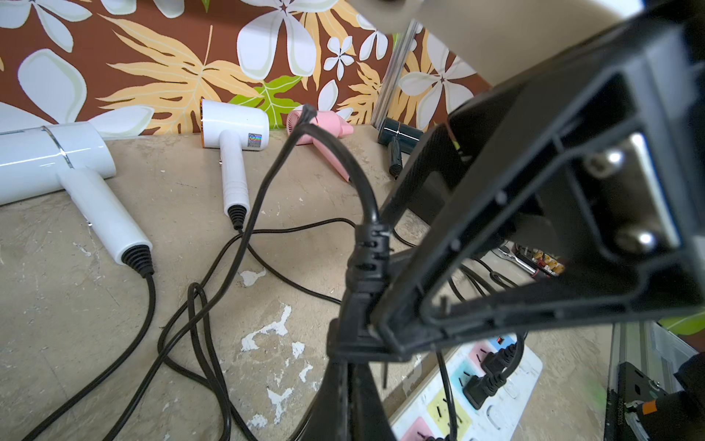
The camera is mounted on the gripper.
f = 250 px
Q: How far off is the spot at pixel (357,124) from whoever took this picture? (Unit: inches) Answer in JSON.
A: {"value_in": 32.4}
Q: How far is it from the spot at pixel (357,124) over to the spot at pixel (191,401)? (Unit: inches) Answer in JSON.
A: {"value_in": 30.3}
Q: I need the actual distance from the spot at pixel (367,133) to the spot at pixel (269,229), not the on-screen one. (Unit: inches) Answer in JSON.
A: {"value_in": 19.0}
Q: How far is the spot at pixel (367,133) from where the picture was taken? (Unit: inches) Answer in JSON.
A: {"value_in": 28.9}
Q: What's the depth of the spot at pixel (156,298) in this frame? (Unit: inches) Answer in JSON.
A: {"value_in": 9.9}
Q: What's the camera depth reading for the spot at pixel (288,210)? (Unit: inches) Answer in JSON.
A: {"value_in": 15.7}
